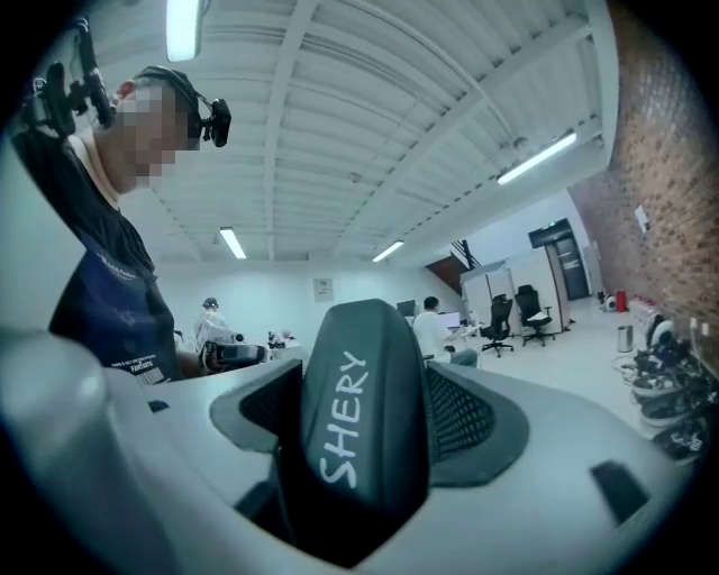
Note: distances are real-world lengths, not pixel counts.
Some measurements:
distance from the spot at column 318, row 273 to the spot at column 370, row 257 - 1.6 m
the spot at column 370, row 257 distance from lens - 5.0 m
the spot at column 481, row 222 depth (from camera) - 2.7 m
